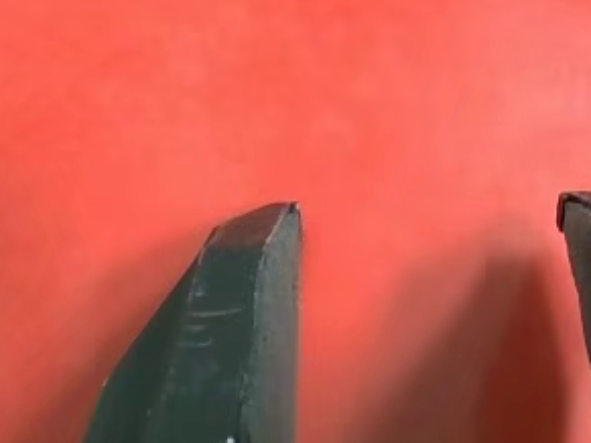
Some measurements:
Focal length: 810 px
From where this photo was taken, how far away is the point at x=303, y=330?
It's roughly 108 millimeters from the lens.
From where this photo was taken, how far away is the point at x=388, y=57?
It's roughly 130 millimeters from the lens.
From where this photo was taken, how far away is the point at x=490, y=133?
It's roughly 125 millimeters from the lens.
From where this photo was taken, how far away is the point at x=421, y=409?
It's roughly 104 millimeters from the lens.
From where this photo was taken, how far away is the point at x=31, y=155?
It's roughly 115 millimeters from the lens.
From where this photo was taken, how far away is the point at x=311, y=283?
It's roughly 111 millimeters from the lens.
